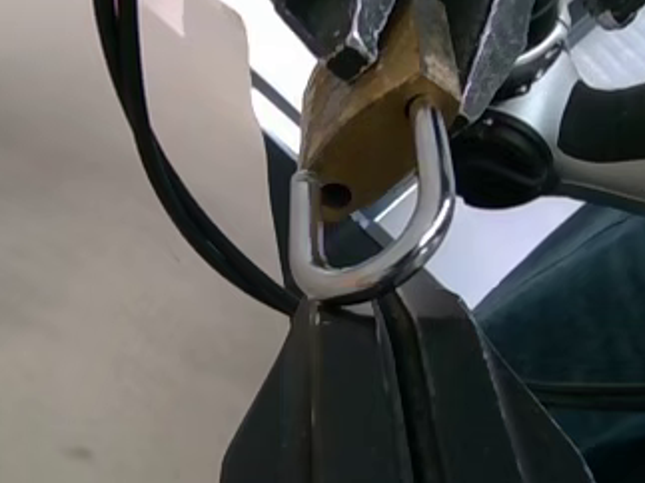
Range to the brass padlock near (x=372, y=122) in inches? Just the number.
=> 3.7
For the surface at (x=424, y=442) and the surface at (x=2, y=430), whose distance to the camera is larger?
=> surface at (x=2, y=430)
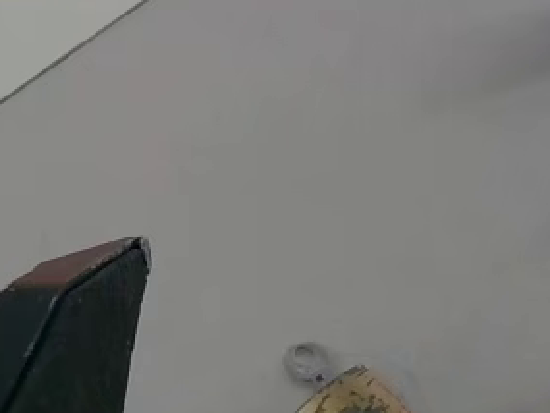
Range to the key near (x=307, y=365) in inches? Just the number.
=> 8.3
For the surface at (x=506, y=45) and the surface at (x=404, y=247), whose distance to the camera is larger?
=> surface at (x=506, y=45)
